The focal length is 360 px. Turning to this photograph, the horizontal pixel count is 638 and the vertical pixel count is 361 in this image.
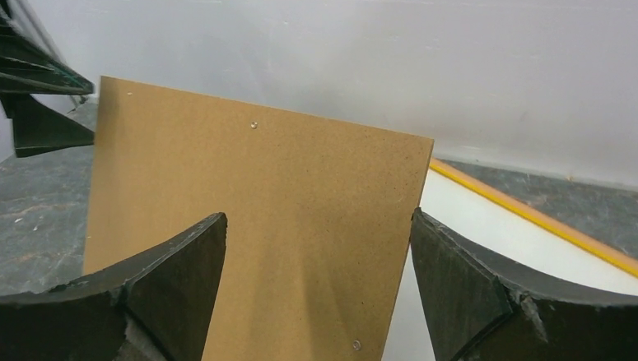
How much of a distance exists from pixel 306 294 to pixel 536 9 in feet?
1.470

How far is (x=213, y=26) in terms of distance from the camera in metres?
0.613

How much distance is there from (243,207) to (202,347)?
115 millimetres

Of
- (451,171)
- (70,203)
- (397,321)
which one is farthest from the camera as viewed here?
(70,203)

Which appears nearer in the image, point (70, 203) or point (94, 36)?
point (70, 203)

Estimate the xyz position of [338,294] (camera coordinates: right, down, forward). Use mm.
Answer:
(10, 58, 180)

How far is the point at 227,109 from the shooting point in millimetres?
237

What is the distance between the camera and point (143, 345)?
7.9 cm

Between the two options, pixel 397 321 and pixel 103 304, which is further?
pixel 397 321

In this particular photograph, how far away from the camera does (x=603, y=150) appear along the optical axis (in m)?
0.511

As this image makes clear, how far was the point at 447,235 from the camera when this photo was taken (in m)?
0.111

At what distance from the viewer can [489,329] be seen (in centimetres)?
7.8

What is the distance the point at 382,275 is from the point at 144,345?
10.9 centimetres

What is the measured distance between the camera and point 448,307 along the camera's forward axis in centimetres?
10.2

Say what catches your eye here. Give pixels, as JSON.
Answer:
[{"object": "white sheet", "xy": [500, 244]}]

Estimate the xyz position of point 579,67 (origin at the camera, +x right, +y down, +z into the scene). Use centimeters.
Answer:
(33.5, -14.5, 45.2)

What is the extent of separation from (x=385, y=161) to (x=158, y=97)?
228mm

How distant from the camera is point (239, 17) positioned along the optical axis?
0.583 metres
